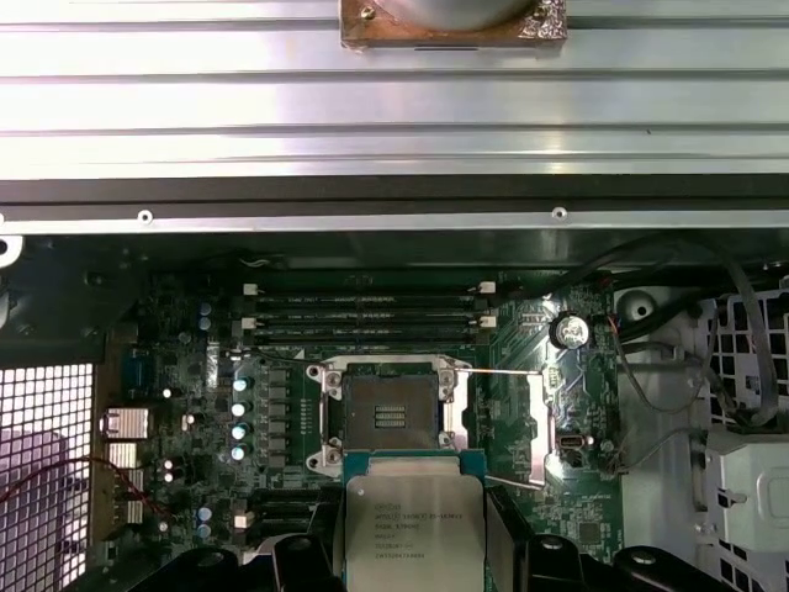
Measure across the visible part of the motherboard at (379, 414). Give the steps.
Actual size ≈ 30.4 cm
Edge pixels: (109, 413), (618, 415)
Size in pixels = √((618 - 109)² + (415 - 413)²) = 509 px
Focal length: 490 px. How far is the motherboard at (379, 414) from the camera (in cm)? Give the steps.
Depth = focal length · actual size / size in pixels = 490 · 30.4 / 509 = 29.3 cm
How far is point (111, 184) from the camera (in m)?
0.162
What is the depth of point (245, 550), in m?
0.285
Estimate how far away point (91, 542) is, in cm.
26.4
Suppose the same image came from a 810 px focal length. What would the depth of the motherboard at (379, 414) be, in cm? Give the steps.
Depth = focal length · actual size / size in pixels = 810 · 30.4 / 509 = 48.4 cm
